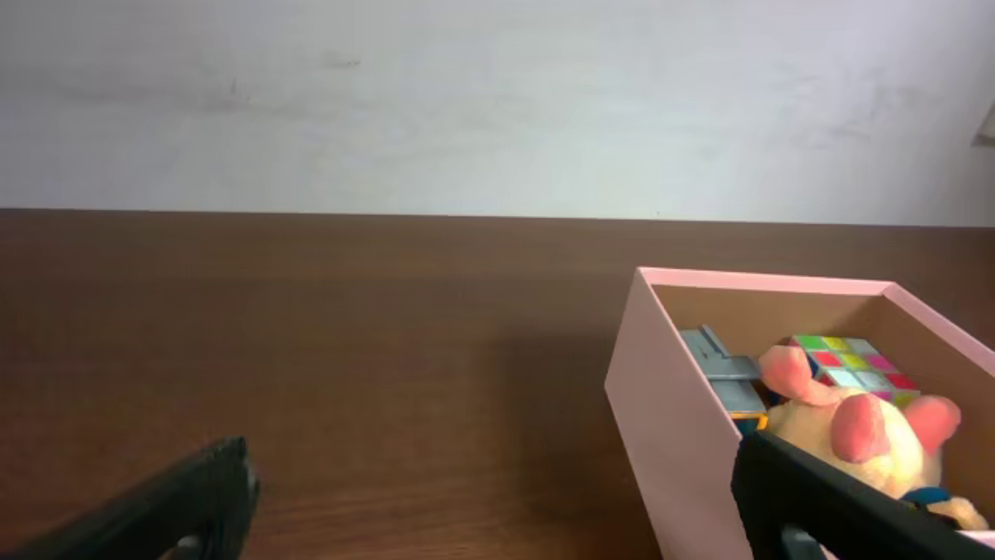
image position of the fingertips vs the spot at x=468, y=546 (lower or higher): Higher.
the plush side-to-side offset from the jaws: 170mm to the right.
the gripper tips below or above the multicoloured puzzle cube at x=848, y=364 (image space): Below.
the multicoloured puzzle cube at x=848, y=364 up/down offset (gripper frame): 124mm down.
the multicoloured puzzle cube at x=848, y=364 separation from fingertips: 333mm.
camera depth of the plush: 225mm.
